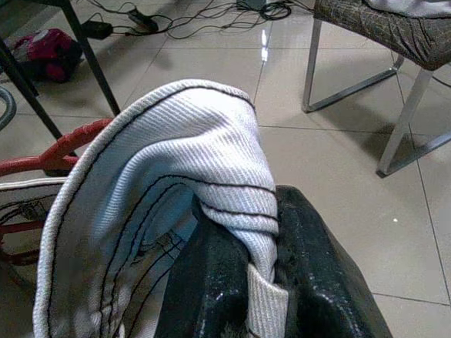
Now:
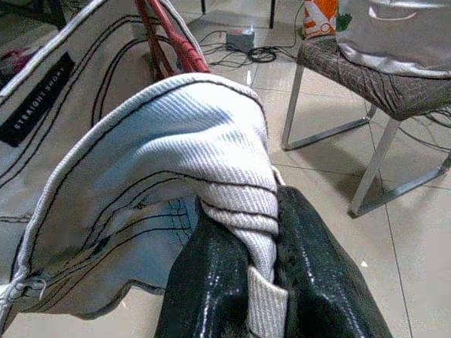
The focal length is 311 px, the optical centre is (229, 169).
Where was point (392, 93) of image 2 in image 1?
[423, 40]
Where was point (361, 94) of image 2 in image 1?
[387, 44]
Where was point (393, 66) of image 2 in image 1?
[423, 8]
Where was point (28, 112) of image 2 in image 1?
moved
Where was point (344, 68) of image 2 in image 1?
[367, 17]
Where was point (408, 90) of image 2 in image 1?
[441, 34]
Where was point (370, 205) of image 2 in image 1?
[400, 162]
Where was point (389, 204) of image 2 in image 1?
[420, 160]
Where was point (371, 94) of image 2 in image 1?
[398, 43]
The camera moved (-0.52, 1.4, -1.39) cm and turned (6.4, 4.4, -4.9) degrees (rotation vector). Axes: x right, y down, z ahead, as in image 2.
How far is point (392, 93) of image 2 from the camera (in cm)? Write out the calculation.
In image 1: (423, 40)
Lens distortion: small
Without the rotation = (423, 40) rotated by (-6.4, -4.4, 4.9) degrees = (393, 98)
Disparity in y = 98 − 93 = 5 px, too small to triangulate
Depth by eye ≈ 73.2 cm
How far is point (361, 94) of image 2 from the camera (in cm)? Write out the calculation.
In image 1: (387, 44)
Lens distortion: small
Without the rotation = (387, 44) rotated by (-6.4, -4.4, 4.9) degrees = (361, 98)
Disparity in y = 98 − 94 = 4 px, too small to triangulate
Depth by eye ≈ 79.6 cm
